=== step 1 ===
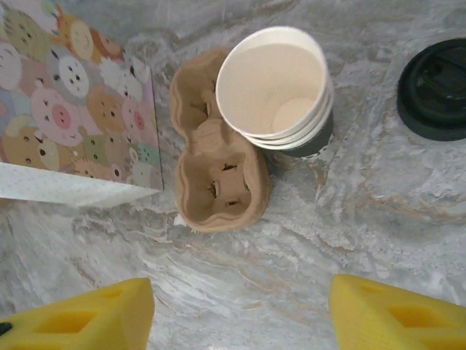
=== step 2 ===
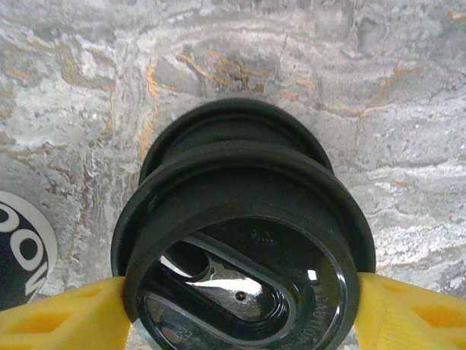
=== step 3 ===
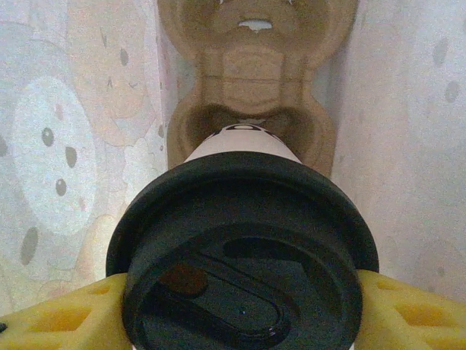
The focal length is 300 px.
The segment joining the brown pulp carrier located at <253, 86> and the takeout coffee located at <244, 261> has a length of 125 mm.
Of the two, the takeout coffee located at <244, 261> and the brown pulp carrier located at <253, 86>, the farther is the brown pulp carrier.
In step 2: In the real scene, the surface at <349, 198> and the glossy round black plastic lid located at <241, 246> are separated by 35 mm, point to point.
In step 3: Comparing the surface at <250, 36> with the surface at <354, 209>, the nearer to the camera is the surface at <354, 209>.
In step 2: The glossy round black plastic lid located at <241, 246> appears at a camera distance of 83 mm.
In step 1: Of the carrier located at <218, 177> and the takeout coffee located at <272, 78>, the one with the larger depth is the carrier.
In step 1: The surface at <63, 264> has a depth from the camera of 504 mm.
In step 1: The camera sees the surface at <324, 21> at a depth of 367 mm.
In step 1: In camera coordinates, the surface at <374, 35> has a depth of 337 mm.
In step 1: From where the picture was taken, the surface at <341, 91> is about 343 mm away.
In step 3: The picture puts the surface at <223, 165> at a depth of 79 mm.
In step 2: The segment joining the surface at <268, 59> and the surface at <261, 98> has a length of 17 mm.
